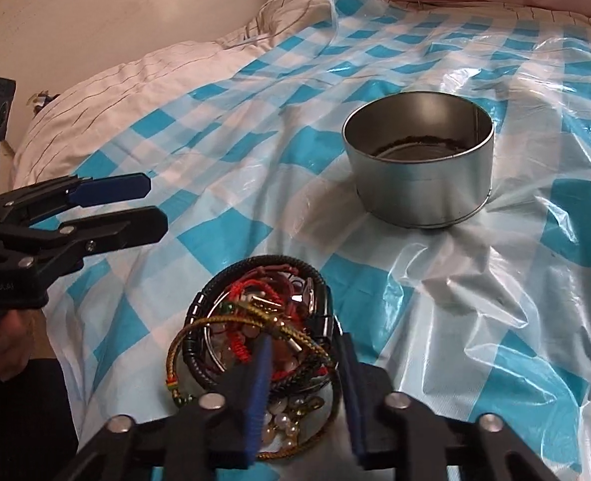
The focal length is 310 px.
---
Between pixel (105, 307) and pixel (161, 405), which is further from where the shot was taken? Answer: pixel (105, 307)
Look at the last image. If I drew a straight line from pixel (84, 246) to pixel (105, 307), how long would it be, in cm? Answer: 12.4
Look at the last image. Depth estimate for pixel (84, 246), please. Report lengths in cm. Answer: 11.1
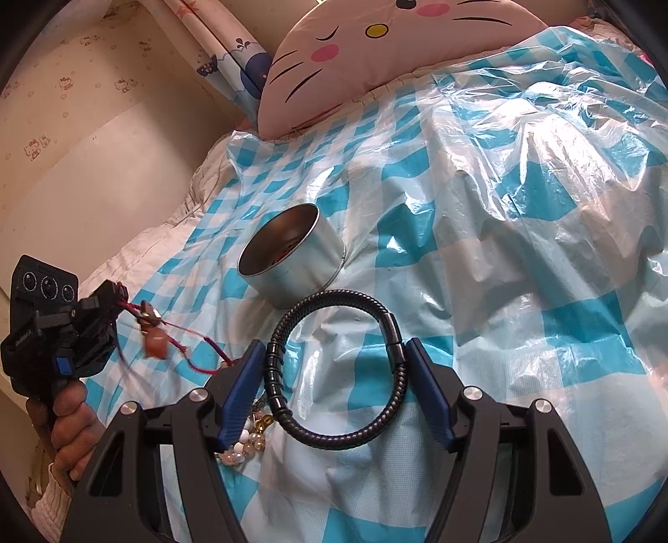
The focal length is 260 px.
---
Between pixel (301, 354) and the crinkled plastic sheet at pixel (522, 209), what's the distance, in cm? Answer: 18.2
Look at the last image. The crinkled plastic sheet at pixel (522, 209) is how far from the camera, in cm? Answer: 12.5
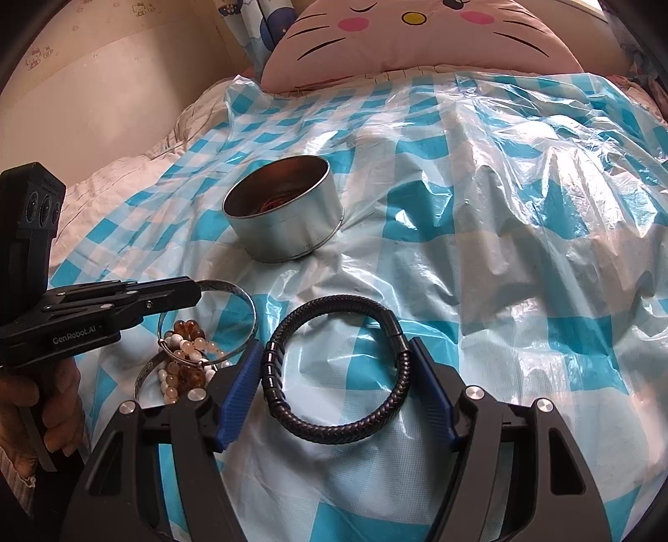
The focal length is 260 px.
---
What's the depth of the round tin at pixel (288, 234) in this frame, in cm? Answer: 18.7
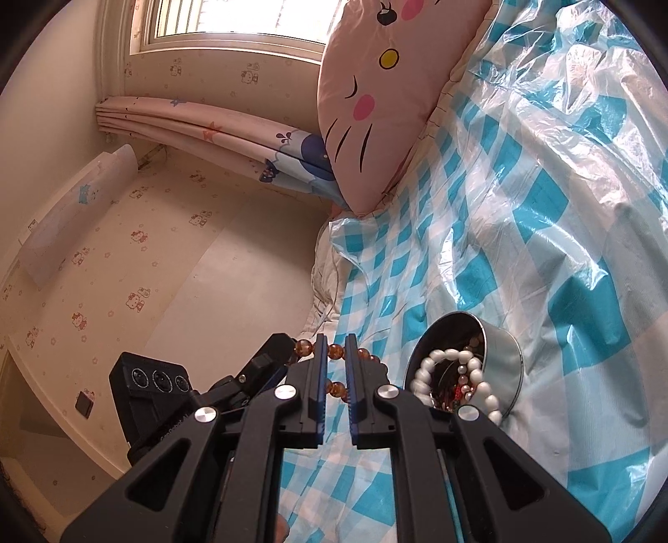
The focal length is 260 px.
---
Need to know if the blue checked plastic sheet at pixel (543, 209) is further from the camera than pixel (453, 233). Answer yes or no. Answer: No.
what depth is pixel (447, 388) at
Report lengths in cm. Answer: 19.6
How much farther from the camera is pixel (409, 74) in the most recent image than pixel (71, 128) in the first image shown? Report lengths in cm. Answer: 14.1
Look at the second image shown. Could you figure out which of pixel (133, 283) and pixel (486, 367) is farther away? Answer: pixel (133, 283)
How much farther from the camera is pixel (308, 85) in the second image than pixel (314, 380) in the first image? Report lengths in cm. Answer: 56.7
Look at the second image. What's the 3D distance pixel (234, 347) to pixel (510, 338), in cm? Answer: 23.0
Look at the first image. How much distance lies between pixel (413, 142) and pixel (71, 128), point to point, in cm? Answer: 51.3
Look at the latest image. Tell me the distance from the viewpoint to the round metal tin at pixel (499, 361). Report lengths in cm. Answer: 14.1
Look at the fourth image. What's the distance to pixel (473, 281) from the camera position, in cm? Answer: 24.4
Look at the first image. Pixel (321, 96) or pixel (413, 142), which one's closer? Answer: pixel (413, 142)
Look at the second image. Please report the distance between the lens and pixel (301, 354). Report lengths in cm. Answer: 18.3
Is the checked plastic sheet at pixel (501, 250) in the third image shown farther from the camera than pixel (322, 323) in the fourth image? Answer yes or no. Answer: No.
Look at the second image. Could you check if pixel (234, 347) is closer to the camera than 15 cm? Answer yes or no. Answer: No.
